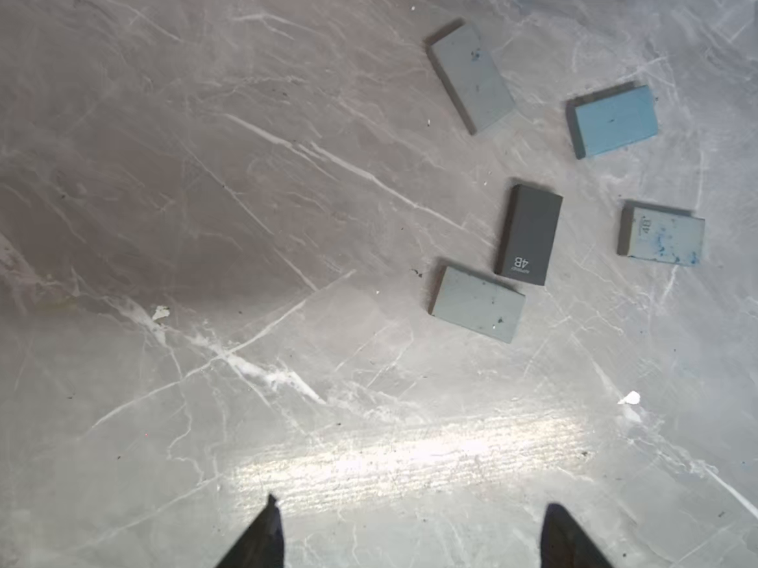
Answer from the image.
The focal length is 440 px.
Question: Looking through the gripper camera, what's the vertical distance between the gripper's aim line and the grey eraser at pixel x=466, y=69? [centimeters]
Answer: 7.9 cm up

Question: Are my finger tips less than 10 cm off from the light blue eraser at pixel x=613, y=120?
Answer: no

Question: How far forward of the tool tip is the grey eraser at pixel x=466, y=69, along the tool axis? [centimeters]
Answer: 17.1 cm

Question: Side offset from my fingertips to the grey eraser at pixel x=466, y=69? [centimeters]
Answer: 2.5 cm right

